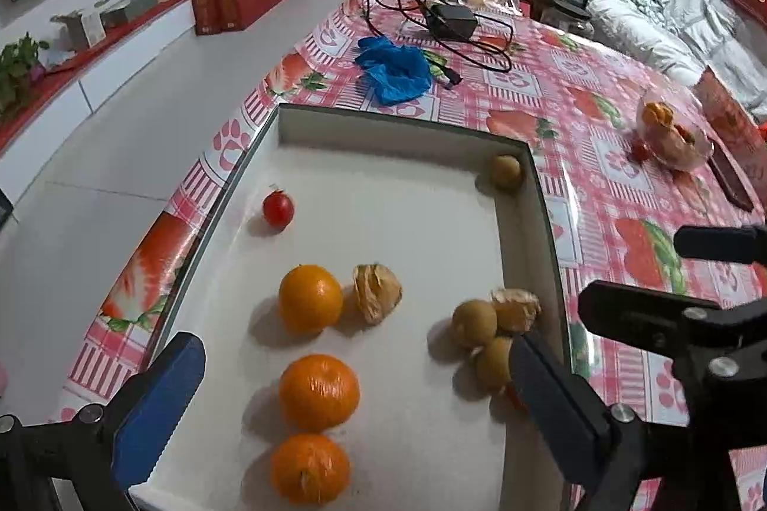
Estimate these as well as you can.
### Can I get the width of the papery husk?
About 2.7cm.

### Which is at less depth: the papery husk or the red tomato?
The papery husk.

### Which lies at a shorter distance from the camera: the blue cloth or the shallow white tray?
The shallow white tray.

